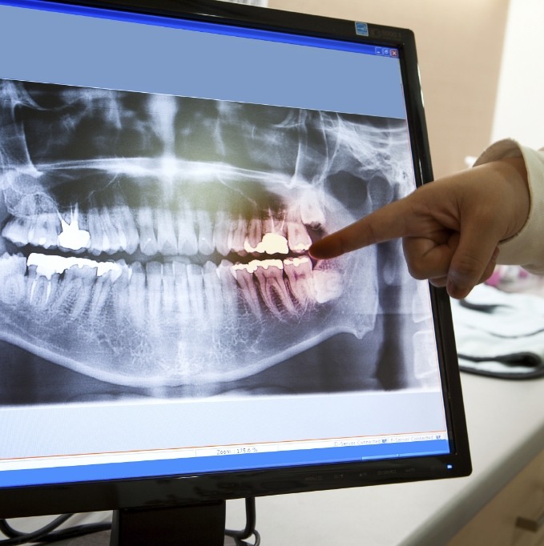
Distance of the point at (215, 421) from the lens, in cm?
The camera is 74.3 centimeters from the point at (215, 421).
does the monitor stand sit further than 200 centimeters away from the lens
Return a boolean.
false
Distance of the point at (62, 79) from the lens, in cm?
Close to 73.3 centimeters.
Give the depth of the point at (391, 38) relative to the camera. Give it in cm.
Maybe 85.7 centimeters.
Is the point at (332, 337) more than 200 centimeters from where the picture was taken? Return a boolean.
false
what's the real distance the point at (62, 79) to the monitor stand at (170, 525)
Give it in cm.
About 37.8 centimeters.
